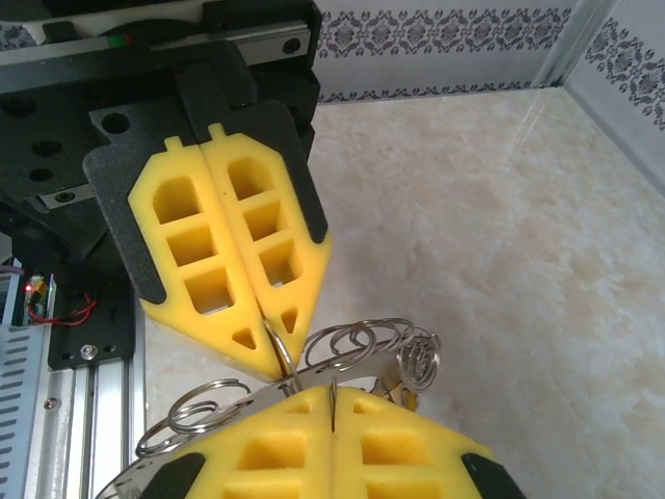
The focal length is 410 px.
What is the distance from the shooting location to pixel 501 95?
690 mm

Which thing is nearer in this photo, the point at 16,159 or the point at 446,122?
the point at 16,159

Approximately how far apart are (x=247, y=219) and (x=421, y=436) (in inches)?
2.56

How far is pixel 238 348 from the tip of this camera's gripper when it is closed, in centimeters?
2.8

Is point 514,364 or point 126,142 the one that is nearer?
point 126,142

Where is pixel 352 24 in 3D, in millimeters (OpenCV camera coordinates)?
(30, -342, 605)

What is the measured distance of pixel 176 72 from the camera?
0.10 meters

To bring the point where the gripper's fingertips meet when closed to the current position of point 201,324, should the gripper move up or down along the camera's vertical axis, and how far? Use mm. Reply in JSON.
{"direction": "up", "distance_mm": 18}

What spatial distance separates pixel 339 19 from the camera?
1.949 feet

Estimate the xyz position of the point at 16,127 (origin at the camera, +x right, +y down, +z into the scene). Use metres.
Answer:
(-0.076, -0.030, 0.097)

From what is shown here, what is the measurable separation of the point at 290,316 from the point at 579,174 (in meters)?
0.63

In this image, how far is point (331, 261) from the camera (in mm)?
464

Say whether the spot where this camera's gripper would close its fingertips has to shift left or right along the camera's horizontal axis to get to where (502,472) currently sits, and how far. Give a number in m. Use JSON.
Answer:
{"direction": "right", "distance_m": 0.024}

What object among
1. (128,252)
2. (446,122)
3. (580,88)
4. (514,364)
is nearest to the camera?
(128,252)

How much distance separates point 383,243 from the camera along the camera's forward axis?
48.6 centimetres

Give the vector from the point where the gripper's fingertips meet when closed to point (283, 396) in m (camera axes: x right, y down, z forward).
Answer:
(-0.013, 0.002, 0.013)

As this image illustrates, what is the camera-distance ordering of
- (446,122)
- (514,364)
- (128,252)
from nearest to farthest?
(128,252)
(514,364)
(446,122)

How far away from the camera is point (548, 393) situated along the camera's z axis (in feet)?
1.32

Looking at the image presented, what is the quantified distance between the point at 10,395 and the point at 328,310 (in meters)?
0.29

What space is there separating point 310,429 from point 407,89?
29.42 inches

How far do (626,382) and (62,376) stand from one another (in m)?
0.55

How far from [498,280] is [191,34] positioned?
43.6cm

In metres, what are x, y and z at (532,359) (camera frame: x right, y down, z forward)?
(0.207, 0.109, 0.420)

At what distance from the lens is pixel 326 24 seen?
0.60 meters

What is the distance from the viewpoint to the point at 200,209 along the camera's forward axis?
0.10 m

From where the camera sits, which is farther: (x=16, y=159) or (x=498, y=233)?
(x=498, y=233)

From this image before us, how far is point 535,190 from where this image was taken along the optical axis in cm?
56.4
